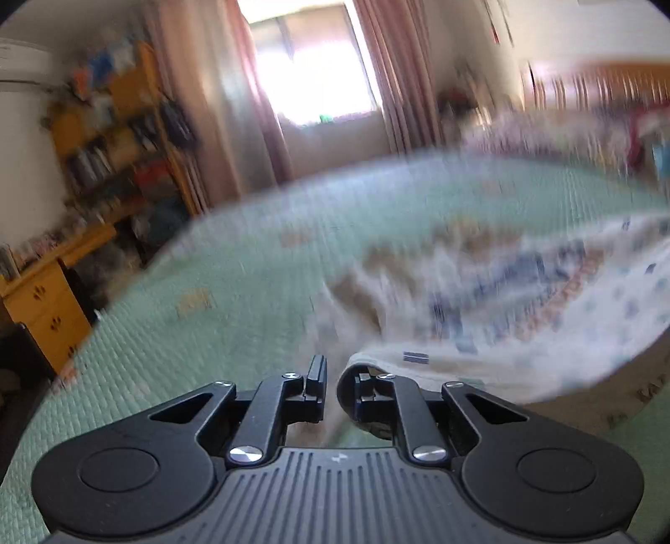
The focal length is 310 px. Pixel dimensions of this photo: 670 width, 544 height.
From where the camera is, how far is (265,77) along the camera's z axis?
1.990m

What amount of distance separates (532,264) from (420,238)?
0.780 feet

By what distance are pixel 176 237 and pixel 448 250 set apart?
205.3 centimetres

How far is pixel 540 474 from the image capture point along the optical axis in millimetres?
46

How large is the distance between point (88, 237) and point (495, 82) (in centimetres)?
292.3

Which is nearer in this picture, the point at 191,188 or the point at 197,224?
the point at 197,224

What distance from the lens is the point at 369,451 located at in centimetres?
6.2

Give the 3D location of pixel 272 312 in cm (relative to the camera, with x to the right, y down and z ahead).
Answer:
(-10.7, 3.6, 48.8)

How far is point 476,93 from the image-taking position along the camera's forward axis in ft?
6.408

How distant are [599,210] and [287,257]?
732 mm

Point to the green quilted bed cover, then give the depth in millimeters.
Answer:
(235, 318), 501 millimeters

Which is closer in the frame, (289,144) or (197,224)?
(197,224)

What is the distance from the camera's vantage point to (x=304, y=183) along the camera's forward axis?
157.8cm

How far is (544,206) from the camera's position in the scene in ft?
1.972

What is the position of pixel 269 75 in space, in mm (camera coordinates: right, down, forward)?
(-573, -1726, 2061)

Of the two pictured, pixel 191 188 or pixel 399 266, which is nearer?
pixel 399 266

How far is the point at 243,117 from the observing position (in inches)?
80.28

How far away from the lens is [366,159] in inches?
93.58
